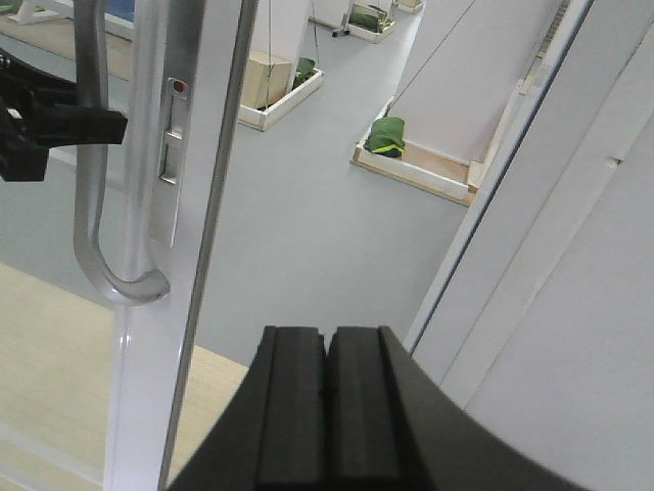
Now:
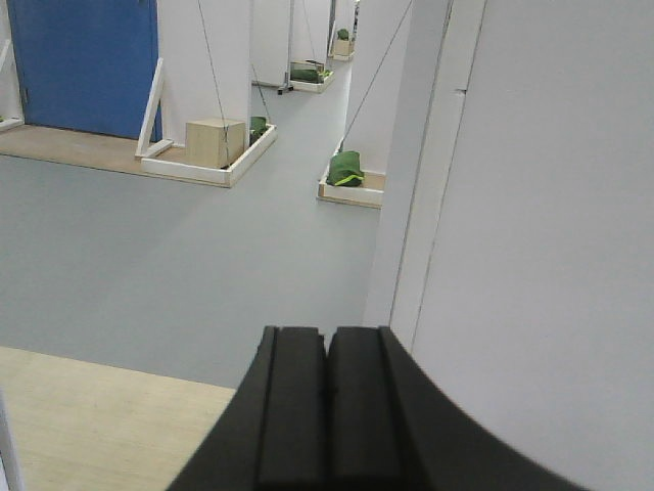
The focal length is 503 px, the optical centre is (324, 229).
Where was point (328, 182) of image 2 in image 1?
[366, 147]
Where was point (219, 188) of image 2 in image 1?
[252, 130]
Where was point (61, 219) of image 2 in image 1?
hidden
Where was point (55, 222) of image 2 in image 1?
hidden
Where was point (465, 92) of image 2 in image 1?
[619, 164]
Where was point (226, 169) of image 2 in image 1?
[263, 110]
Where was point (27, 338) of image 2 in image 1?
[23, 256]
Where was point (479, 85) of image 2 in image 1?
[645, 158]
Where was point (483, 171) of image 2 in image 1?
[608, 270]
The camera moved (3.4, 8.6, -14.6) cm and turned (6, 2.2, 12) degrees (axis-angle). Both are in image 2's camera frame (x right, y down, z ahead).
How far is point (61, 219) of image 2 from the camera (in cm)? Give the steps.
Match in image 1: hidden, so can't triangulate
Depth: about 238.2 cm
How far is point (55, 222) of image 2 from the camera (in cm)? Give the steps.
Match in image 1: hidden, so can't triangulate
Depth: about 234.6 cm
